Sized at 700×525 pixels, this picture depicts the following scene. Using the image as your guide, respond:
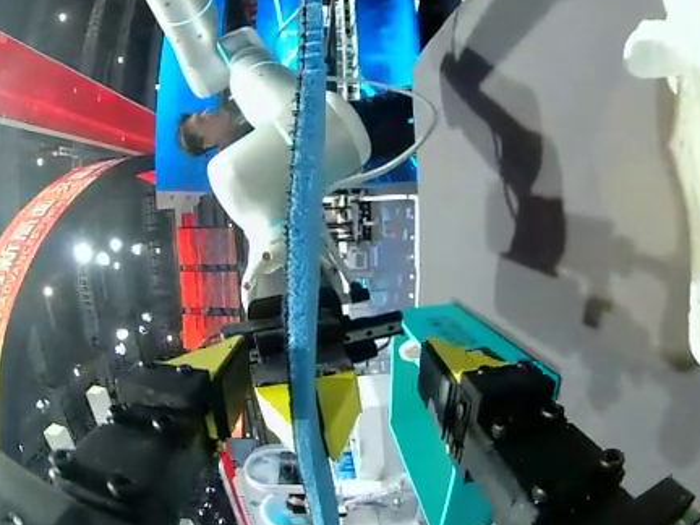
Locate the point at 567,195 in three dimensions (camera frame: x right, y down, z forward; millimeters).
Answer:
(257, -71, 340)

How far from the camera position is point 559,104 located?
12.73 inches

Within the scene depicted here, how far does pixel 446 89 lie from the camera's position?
2.148 ft

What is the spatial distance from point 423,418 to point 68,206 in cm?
497.7

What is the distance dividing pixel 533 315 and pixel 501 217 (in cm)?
16.5

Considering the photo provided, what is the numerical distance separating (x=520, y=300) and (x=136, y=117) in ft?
16.35

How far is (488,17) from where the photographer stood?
424 millimetres

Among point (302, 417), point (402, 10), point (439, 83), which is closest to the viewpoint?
point (302, 417)

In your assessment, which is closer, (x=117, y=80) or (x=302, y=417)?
(x=302, y=417)

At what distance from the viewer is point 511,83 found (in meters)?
0.41

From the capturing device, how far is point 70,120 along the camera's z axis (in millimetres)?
2571

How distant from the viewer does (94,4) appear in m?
2.75

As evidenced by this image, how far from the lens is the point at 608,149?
0.856 feet

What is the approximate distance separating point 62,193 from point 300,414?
16.554 feet

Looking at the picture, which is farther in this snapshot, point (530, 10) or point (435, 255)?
point (435, 255)

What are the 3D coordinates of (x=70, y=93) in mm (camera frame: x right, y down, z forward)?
(-3045, -1685, 2424)

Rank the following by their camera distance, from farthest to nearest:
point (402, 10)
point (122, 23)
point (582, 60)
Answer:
point (122, 23), point (402, 10), point (582, 60)

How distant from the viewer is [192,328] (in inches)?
231.40

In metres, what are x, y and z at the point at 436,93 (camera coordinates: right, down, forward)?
(0.205, -0.391, 0.714)

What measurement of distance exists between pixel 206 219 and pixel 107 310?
2333 mm

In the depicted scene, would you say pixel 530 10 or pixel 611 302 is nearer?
pixel 611 302

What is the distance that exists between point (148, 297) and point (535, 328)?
6.59 m

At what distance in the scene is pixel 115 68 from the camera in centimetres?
373.5
